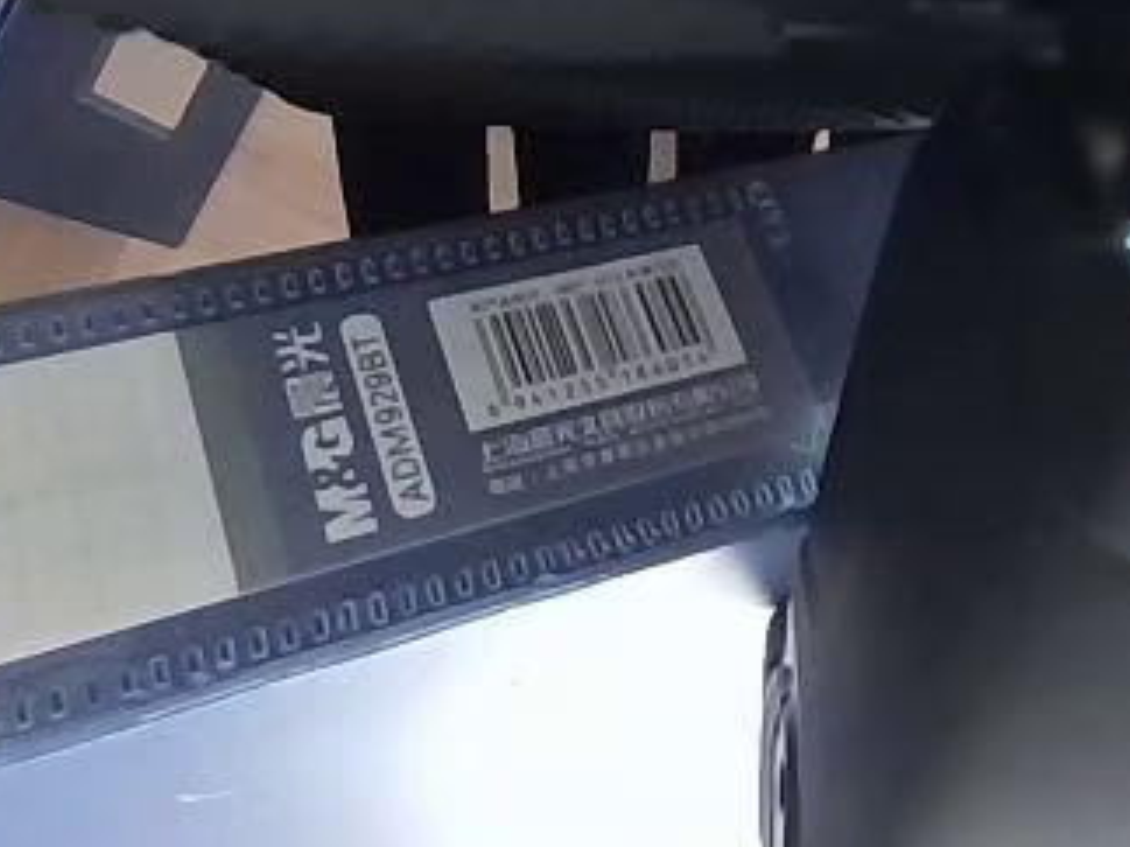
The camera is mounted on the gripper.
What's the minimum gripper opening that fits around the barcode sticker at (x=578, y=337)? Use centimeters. Around 1.2 centimeters.
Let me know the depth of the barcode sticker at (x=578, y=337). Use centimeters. Around 8.6 centimeters.
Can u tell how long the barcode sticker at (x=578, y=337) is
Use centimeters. Around 2.3 centimeters.
